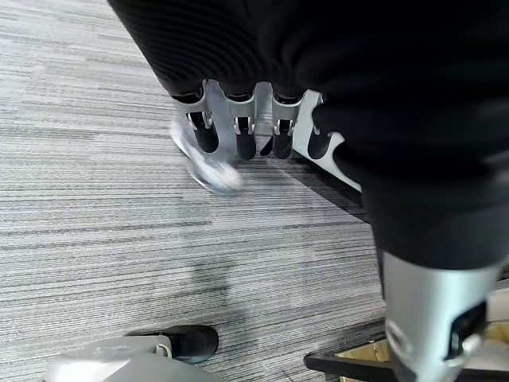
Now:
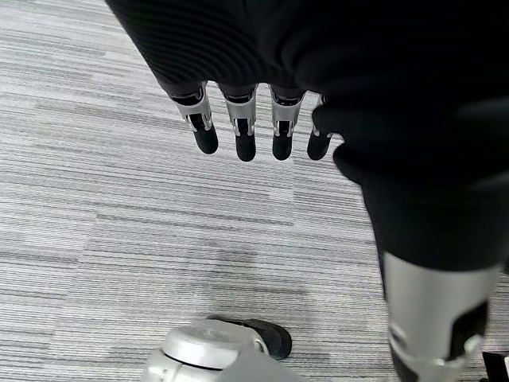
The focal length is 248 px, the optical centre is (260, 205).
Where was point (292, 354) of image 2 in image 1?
[219, 350]
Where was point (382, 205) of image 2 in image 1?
on the gripper
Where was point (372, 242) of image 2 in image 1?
[289, 226]
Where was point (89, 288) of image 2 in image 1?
out of view
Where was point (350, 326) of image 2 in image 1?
[275, 309]
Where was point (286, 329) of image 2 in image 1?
[212, 327]
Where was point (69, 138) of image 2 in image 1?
out of view
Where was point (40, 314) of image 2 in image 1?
out of view
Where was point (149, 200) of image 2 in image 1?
[38, 221]
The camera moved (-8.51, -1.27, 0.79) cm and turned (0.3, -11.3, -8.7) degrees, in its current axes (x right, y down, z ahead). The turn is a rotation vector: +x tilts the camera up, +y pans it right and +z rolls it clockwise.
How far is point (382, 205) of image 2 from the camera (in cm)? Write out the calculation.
Same point in image 1: it moves with the camera, so can't triangulate
Estimated depth ≈ 6.7 cm
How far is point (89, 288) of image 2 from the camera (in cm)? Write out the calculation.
Same point in image 1: out of view, so can't triangulate
Estimated depth ≈ 47.3 cm
